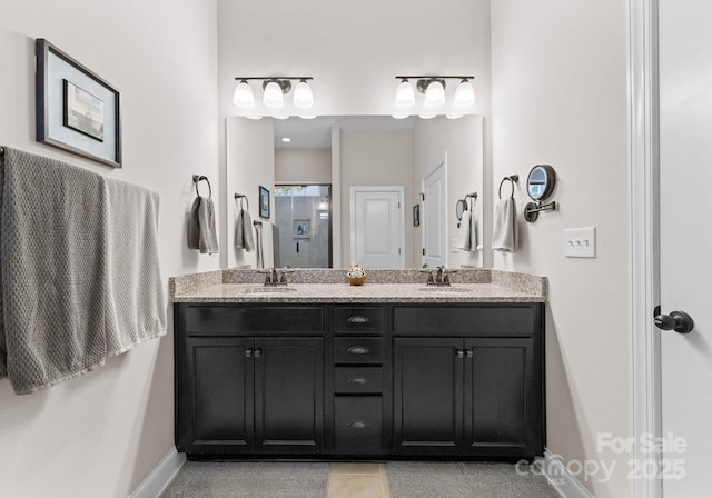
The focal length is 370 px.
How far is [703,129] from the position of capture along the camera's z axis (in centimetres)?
103

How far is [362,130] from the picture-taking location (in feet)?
8.71

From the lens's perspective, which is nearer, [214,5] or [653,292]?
[653,292]

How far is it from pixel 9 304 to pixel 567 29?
2250 mm

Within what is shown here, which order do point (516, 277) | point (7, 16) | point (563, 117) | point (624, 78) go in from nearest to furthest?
point (7, 16) → point (624, 78) → point (563, 117) → point (516, 277)

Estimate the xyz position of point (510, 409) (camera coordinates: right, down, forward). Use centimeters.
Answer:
(79, 82, 189)

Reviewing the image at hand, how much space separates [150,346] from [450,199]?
2.00m

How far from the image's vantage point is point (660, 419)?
1.20 meters

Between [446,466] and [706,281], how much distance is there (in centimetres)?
147

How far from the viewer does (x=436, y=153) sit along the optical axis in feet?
8.52

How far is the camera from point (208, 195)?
2391mm

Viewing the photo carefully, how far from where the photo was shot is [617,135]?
4.40ft

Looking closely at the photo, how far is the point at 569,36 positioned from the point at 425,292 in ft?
4.69

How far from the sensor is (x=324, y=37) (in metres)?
2.57

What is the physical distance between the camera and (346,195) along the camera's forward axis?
269 centimetres

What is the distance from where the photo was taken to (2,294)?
96cm

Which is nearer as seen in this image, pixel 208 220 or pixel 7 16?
pixel 7 16

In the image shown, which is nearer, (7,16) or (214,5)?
(7,16)

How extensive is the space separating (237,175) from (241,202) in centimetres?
20

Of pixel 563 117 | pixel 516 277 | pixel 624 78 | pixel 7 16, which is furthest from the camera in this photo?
pixel 516 277

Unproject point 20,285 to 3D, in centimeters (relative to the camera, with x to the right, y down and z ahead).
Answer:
(-88, 10, 97)

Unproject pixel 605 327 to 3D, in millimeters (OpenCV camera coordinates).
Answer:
(968, 304, 1434)

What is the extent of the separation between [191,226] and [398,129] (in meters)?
1.52
